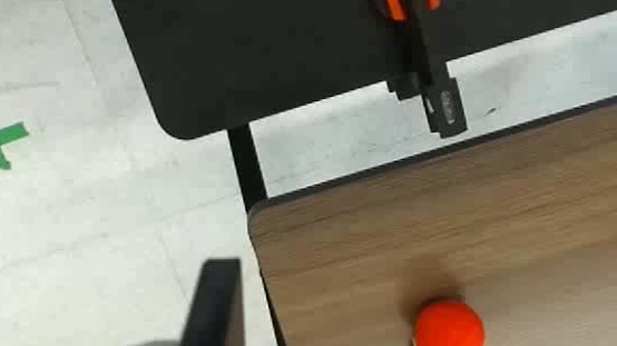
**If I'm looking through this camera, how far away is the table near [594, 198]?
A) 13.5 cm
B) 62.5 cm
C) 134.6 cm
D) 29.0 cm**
B

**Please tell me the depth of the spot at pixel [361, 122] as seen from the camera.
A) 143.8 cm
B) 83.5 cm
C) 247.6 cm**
A

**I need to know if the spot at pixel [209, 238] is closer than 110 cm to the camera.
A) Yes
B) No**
B

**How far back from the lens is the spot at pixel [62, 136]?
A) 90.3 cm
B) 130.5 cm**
B

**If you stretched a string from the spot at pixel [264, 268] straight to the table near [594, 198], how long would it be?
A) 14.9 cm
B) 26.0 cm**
B

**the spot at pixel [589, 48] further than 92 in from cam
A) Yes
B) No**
B

